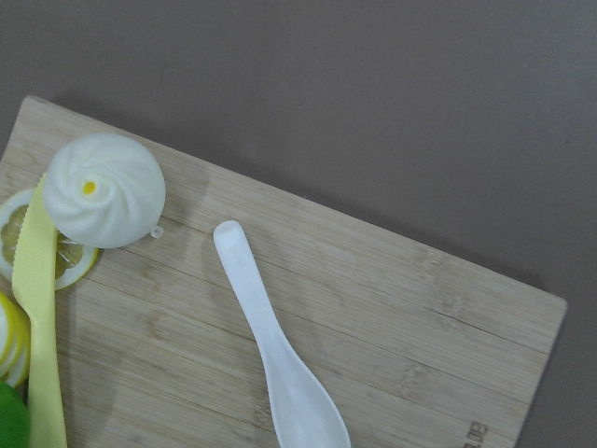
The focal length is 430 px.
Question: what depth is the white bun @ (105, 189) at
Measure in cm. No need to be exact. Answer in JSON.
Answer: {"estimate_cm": 20}

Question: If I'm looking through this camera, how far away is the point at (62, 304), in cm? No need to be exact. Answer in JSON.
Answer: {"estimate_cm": 24}

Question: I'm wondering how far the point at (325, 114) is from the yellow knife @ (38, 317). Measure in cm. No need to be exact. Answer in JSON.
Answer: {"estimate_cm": 20}

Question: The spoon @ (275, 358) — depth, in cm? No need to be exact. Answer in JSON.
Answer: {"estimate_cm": 23}

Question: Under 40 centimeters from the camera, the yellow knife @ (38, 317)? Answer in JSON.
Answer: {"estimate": true}

